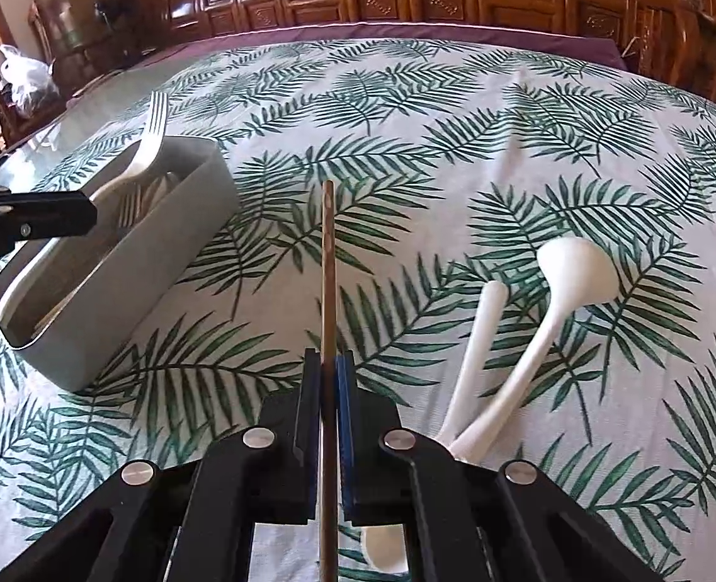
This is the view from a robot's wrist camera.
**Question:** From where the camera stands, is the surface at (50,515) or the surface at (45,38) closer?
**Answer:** the surface at (50,515)

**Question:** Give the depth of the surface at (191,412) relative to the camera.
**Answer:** 18.7 centimeters

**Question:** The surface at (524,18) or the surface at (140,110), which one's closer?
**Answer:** the surface at (140,110)

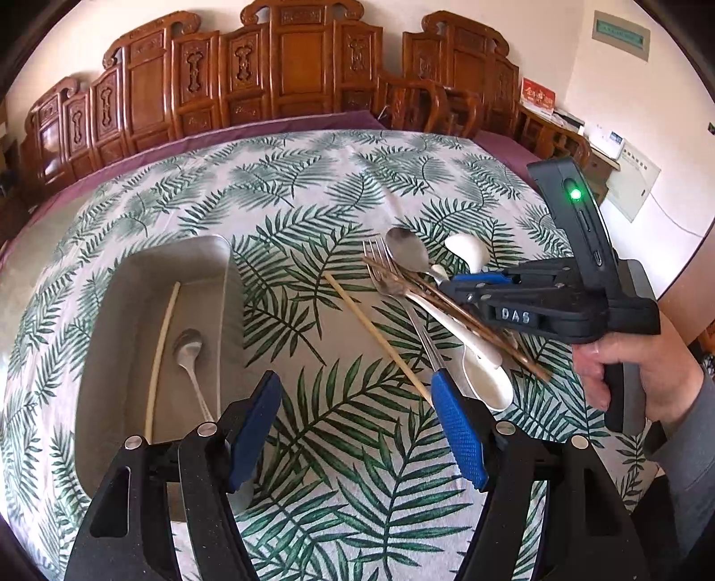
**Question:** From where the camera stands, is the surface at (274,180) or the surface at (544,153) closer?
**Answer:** the surface at (274,180)

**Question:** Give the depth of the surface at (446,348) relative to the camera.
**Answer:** 21.9 centimeters

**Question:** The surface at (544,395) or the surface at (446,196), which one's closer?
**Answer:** the surface at (544,395)

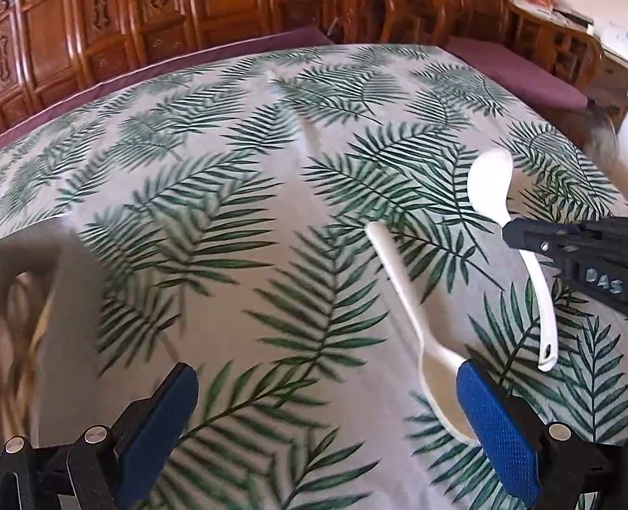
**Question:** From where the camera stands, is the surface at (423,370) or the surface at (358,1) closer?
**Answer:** the surface at (423,370)

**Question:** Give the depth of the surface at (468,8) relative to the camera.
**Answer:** 98.3 centimeters

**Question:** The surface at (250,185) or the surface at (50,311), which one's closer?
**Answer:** the surface at (50,311)

